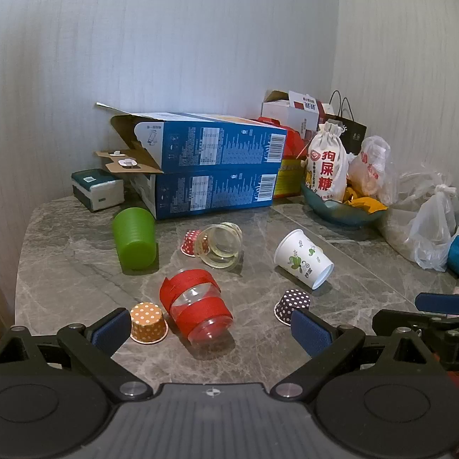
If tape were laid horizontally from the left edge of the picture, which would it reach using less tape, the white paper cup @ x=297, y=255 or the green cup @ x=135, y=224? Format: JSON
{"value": "the green cup"}

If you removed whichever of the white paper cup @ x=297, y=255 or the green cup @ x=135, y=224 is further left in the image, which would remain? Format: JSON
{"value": "the white paper cup"}

